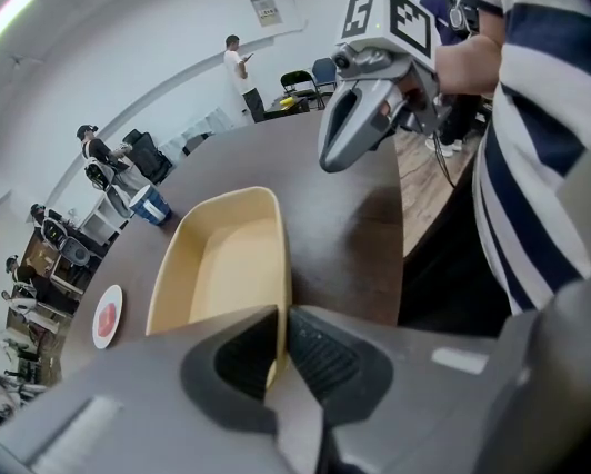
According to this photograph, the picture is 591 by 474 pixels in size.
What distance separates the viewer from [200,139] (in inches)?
71.64

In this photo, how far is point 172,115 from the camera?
5.915 feet

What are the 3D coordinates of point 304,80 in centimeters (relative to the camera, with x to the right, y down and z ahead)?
(18.1, -211.4, 174.7)

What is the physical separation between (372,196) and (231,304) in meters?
0.237

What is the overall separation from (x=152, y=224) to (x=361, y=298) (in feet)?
1.601

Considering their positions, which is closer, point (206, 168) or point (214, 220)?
point (214, 220)

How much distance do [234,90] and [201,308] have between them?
10.987ft

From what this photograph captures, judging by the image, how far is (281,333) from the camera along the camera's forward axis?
106 mm

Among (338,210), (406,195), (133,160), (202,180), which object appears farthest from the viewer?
(133,160)

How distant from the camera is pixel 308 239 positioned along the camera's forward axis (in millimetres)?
232

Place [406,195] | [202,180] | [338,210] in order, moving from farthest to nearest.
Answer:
[406,195], [202,180], [338,210]

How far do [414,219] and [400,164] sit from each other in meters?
0.647

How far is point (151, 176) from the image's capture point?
192.5 cm

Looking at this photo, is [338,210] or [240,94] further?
[240,94]

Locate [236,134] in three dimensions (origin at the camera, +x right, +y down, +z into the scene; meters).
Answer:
(-0.239, -0.422, 0.586)

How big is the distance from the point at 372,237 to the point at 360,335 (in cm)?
16.3

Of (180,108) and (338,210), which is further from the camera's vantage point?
(180,108)

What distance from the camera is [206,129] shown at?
165.2cm

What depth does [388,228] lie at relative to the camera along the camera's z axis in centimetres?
20.8

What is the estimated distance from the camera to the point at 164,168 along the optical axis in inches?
76.10

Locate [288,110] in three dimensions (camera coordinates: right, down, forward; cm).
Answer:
(-5.6, -143.8, 161.5)

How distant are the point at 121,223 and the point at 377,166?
3.414 m

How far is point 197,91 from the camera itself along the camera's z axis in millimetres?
1797
